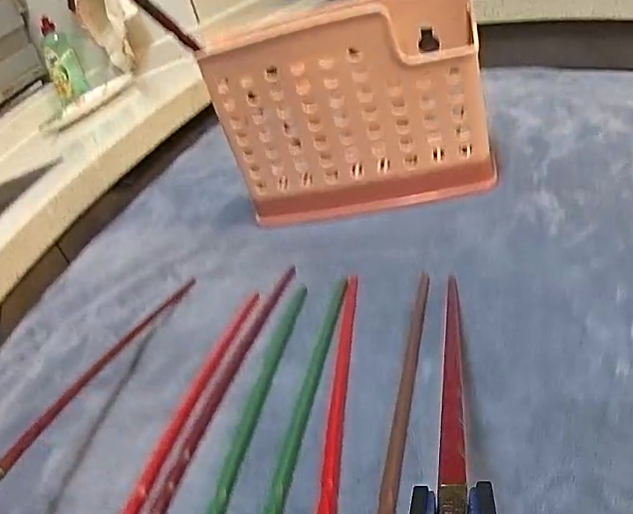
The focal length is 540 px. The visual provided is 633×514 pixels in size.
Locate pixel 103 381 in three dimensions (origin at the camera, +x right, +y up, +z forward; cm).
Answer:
(-14.8, -7.6, 34.7)

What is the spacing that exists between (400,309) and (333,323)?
0.127 feet

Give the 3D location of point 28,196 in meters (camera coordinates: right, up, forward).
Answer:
(-0.359, 0.090, 0.608)

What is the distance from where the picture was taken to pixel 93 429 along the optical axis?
0.313 m

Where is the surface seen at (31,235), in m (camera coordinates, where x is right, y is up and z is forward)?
(-0.307, 0.037, 0.530)

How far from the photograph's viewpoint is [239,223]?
1.476 ft

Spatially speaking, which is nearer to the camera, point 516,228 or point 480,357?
point 480,357

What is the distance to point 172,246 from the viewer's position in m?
0.460

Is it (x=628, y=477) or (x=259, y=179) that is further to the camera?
(x=259, y=179)

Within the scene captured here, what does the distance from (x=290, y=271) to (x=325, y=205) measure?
2.66 inches

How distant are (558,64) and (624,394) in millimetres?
655

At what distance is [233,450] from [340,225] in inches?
7.45

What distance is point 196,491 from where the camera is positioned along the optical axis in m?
0.249

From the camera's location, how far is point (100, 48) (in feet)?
3.422

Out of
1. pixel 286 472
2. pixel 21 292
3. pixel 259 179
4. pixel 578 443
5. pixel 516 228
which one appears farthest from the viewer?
pixel 21 292

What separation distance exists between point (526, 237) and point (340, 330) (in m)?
0.128

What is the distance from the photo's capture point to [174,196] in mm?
552

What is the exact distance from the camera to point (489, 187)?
376 millimetres

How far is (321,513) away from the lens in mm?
212

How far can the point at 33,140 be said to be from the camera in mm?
1004

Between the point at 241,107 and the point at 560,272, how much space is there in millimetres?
239

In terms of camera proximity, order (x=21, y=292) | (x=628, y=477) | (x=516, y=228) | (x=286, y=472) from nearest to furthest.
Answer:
(x=628, y=477)
(x=286, y=472)
(x=516, y=228)
(x=21, y=292)
